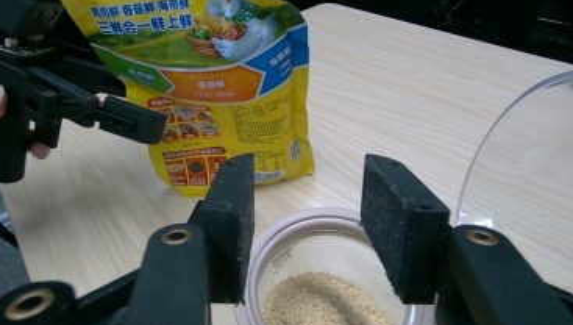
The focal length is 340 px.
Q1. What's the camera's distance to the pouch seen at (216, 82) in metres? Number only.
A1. 0.230

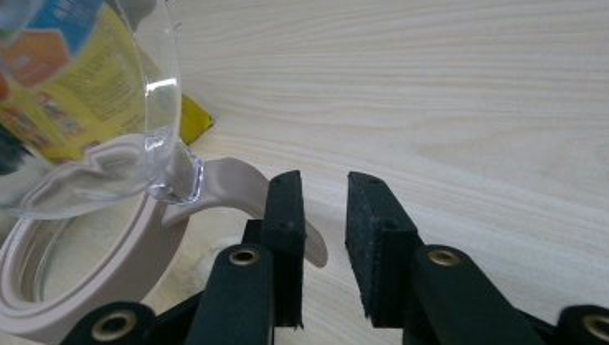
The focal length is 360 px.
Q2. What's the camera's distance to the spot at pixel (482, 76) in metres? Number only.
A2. 0.213

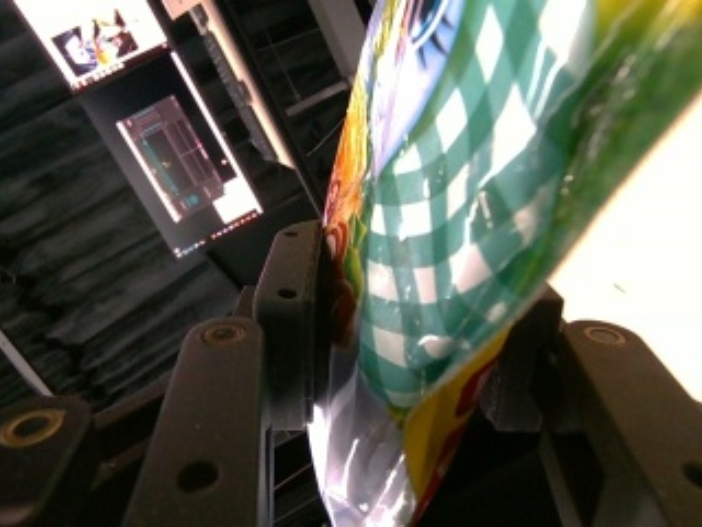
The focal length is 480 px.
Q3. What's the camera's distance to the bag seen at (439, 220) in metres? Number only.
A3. 0.060

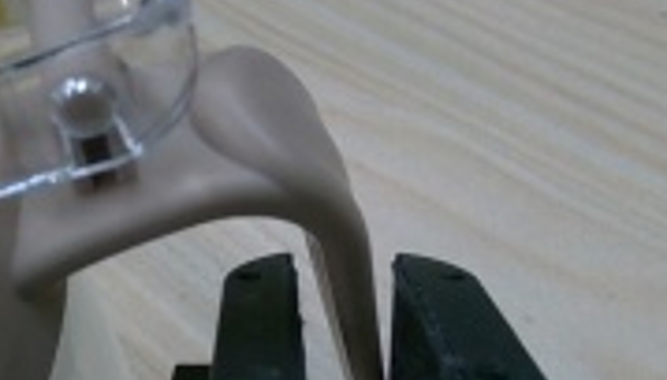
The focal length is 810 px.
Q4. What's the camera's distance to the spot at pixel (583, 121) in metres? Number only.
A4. 0.192

